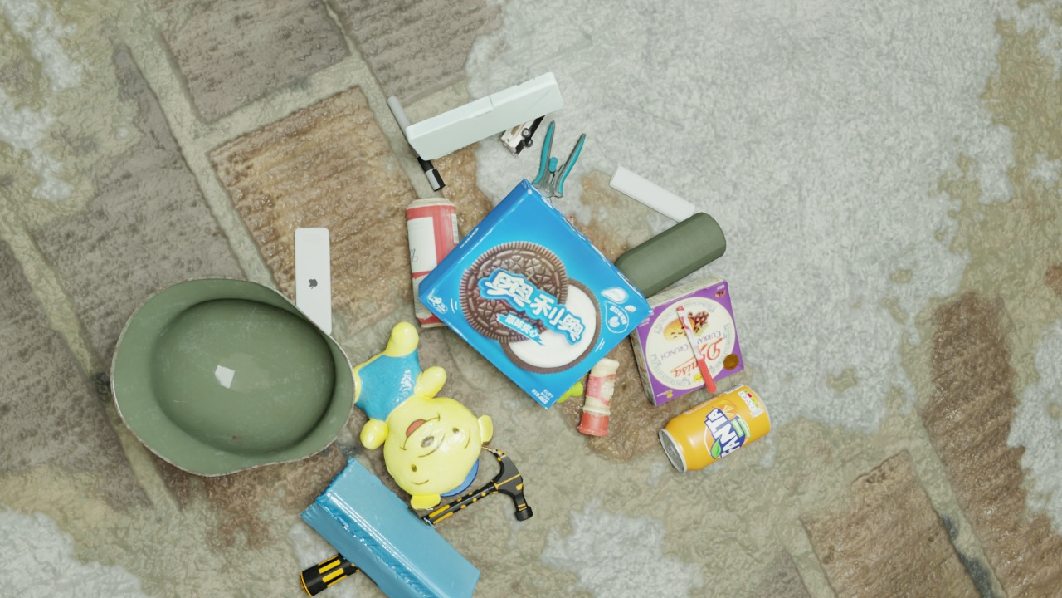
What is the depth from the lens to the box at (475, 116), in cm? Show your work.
Edge pixels: (411, 146), (560, 89)
True span across the view: about 20.5 cm
Span in pixels = sqrt((560 - 411)^2 + (146 - 89)^2) = 160 px
Focal length: about 760 px
Distance = focal length * true span / span in pixels = 760 * 20.5 / 160 = 97.4 cm
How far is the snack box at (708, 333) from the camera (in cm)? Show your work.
Edge pixels: (635, 356), (734, 322)
True span across the view: about 14.8 cm
Span in pixels = sqrt((734 - 635)^2 + (356 - 322)^2) = 105 px
Distance = focal length * true span / span in pixels = 760 * 14.8 / 105 = 107.1 cm
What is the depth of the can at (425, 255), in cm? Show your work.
Edge pixels: (430, 198), (441, 326)
True span across the view: about 17.2 cm
Span in pixels = sqrt((441 - 430)^2 + (326 - 198)^2) = 128 px
Distance = focal length * true span / span in pixels = 760 * 17.2 / 128 = 102.1 cm
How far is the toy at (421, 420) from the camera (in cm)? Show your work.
Edge pixels: (365, 361), (470, 484)
True span across the view: about 21.1 cm
Span in pixels = sqrt((470 - 365)^2 + (484 - 361)^2) = 162 px
Distance = focal length * true span / span in pixels = 760 * 21.1 / 162 = 99.0 cm
